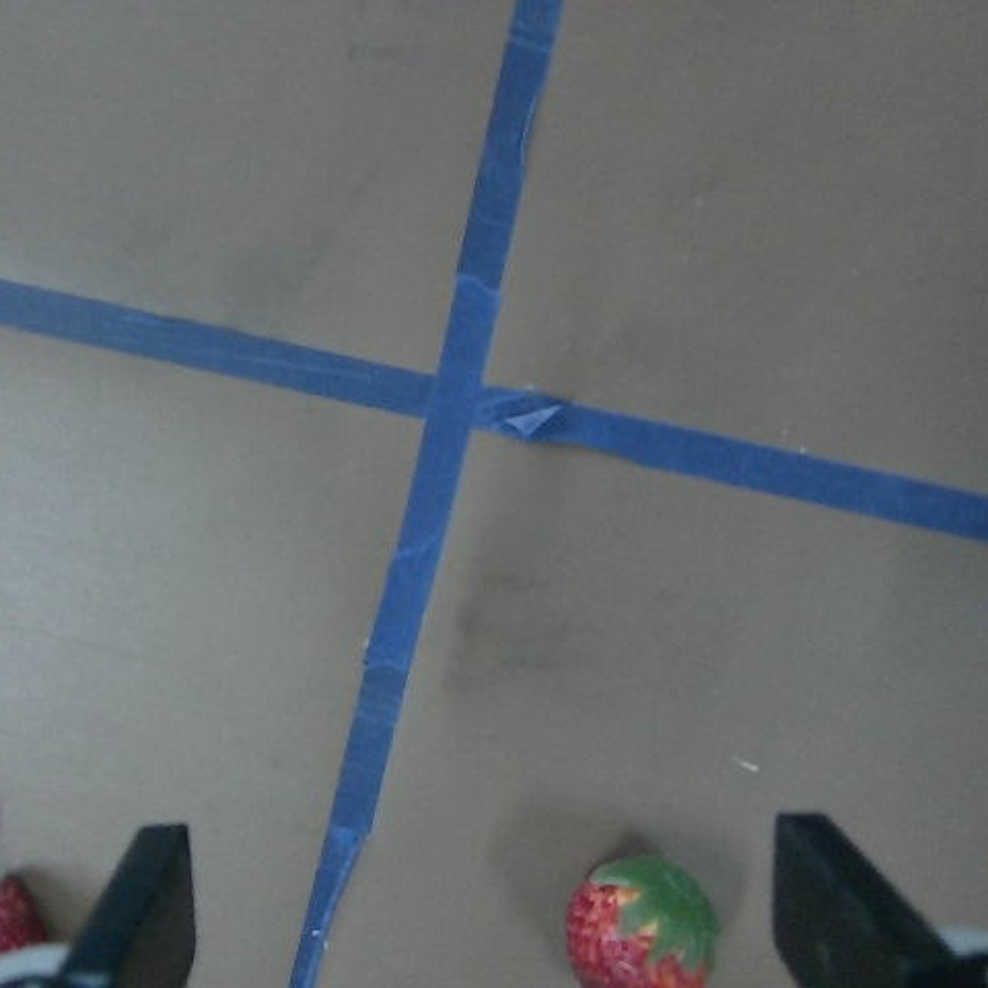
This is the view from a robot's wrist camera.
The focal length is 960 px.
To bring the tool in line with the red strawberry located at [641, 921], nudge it right.
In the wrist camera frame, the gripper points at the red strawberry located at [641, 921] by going down.
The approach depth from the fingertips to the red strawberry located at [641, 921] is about 3.2 centimeters.
